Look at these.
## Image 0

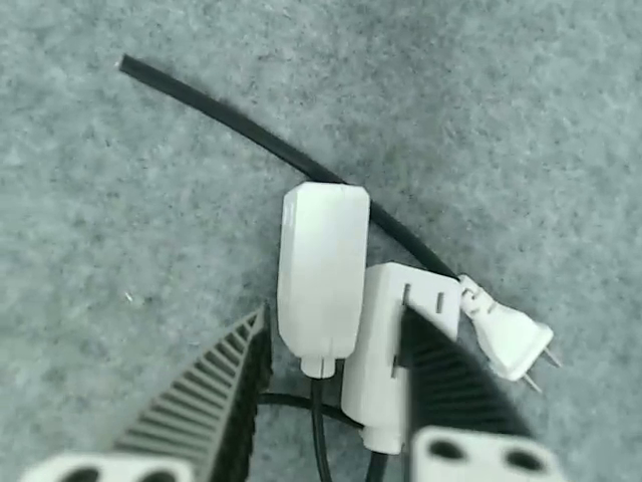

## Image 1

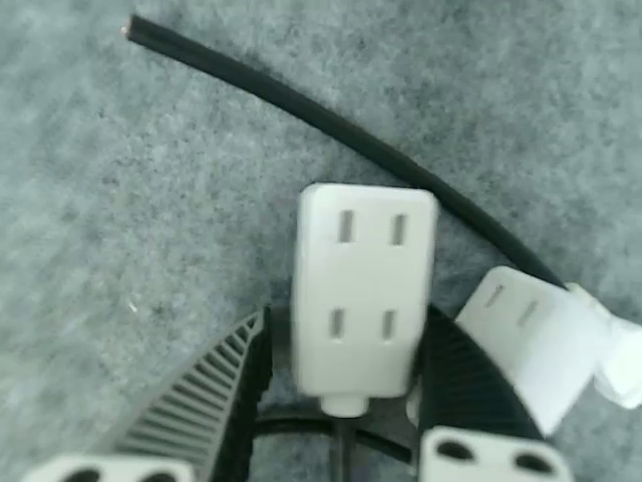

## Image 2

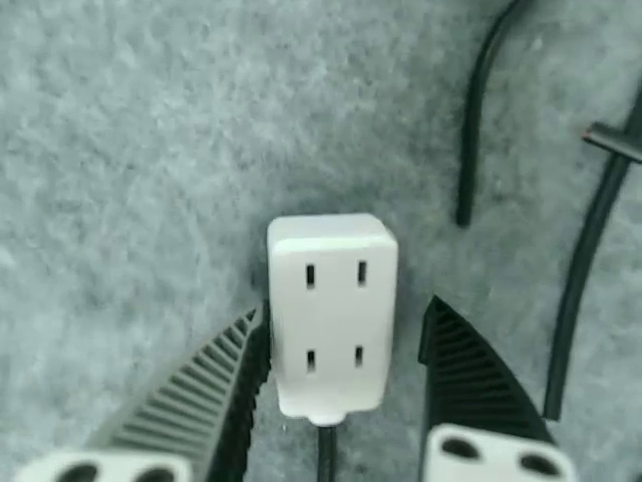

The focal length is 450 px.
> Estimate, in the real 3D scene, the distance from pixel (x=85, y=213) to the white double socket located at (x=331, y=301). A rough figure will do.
approx. 7 cm
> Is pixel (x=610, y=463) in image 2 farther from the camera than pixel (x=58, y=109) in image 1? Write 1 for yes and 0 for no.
1
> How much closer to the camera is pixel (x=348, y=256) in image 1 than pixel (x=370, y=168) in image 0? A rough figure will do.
6 cm
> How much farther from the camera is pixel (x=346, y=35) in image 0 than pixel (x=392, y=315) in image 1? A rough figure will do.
6 cm
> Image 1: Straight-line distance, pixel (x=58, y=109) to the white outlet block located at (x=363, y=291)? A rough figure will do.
approx. 8 cm
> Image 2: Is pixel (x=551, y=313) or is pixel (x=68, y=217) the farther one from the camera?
pixel (x=551, y=313)
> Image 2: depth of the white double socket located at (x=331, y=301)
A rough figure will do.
approx. 10 cm
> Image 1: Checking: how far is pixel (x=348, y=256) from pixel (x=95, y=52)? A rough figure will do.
approx. 7 cm
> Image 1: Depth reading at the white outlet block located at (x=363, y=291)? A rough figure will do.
approx. 10 cm
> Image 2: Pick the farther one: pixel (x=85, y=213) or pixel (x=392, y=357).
pixel (x=392, y=357)
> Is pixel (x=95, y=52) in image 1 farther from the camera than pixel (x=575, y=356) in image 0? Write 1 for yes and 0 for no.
0
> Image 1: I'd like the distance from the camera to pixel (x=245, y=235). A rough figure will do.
approx. 12 cm
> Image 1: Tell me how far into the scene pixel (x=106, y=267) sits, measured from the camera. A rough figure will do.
approx. 11 cm
